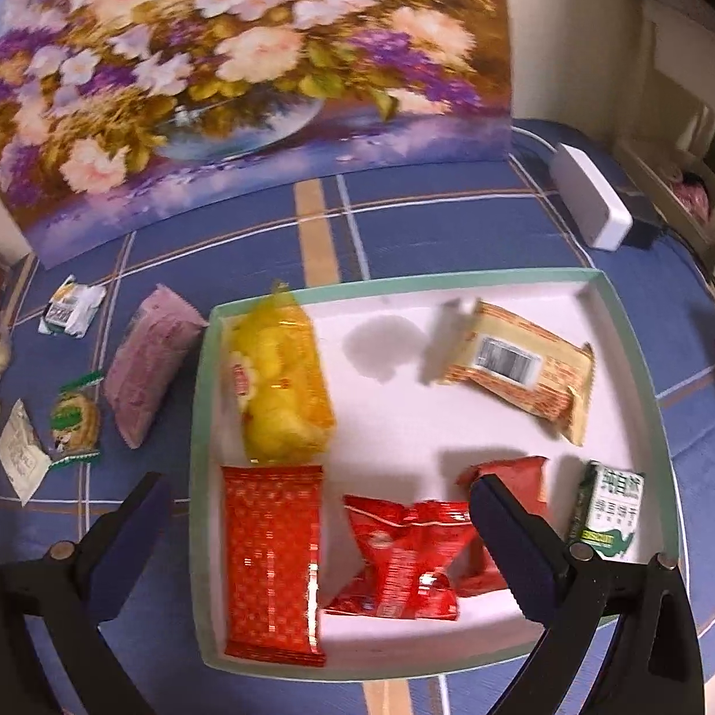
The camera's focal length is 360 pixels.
(1) Along whichever side is longest, how long is the yellow bag at column 281, row 379? [centimetres] A rough figure will do. Say it as you would aloud.
Solution: Ten centimetres.
(2) Checking: how far is the white box at column 589, row 202 from my camera right now? [centimetres] A rough figure will do. Say it as you would aloud.
Solution: Twenty-two centimetres.
(3) which is nearer, the red patterned packet at column 272, row 558 or the white tray at column 427, row 283
Solution: The red patterned packet.
(4) Compare the orange packet at column 520, row 367 with the crinkled red bag at column 399, row 558: which one is closer to the camera?
Solution: The crinkled red bag.
(5) Check whether the yellow bag at column 281, row 379 measures more than 8.6 centimetres from side to side. (Y/N)
Solution: N.
(6) whats closer to the camera the yellow bag at column 281, row 379 or the flower painting at column 219, row 90
Solution: The yellow bag.
